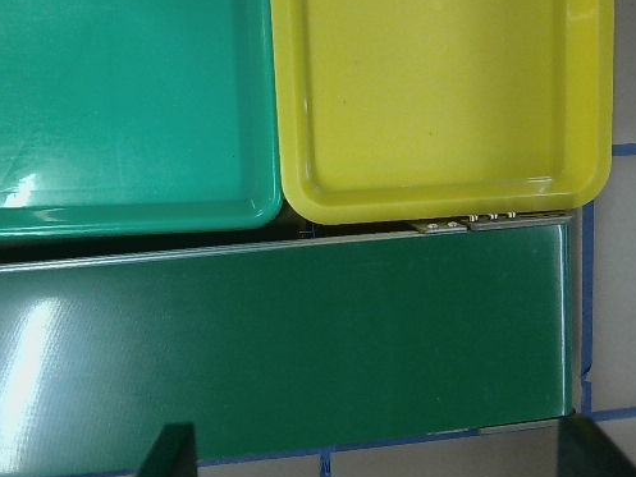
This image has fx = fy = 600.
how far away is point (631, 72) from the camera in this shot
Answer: It's roughly 19.1 in from the lens.
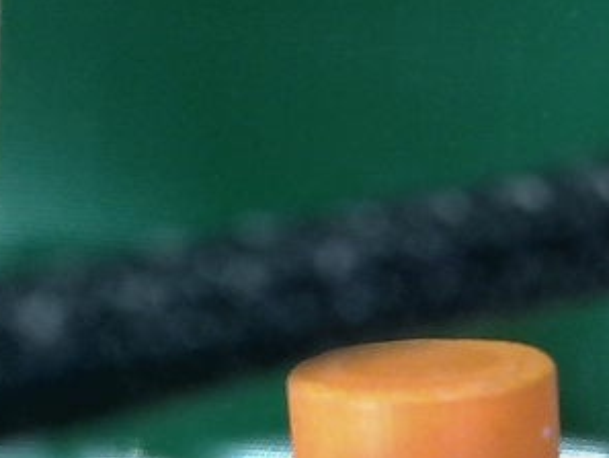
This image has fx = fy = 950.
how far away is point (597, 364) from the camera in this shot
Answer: It's roughly 6.9 in from the lens.
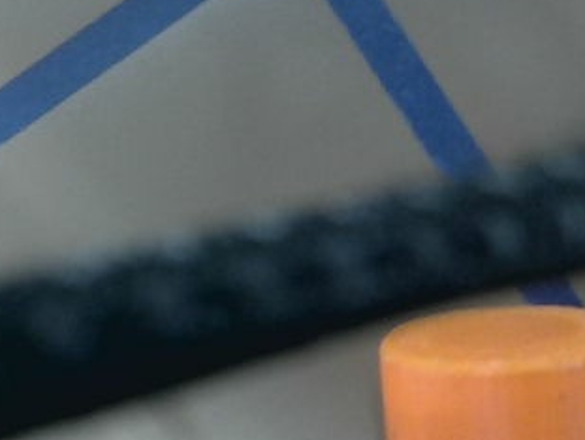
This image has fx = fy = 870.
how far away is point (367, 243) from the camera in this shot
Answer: It's roughly 7.2 in from the lens.
